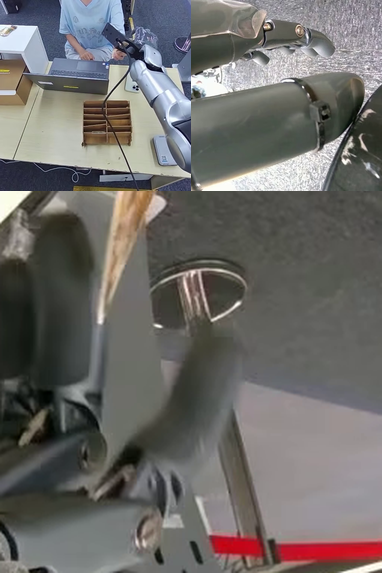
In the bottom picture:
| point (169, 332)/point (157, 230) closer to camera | Point (157, 230) |
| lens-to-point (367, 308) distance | 2.68 meters |
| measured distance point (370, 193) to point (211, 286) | 0.59 meters |
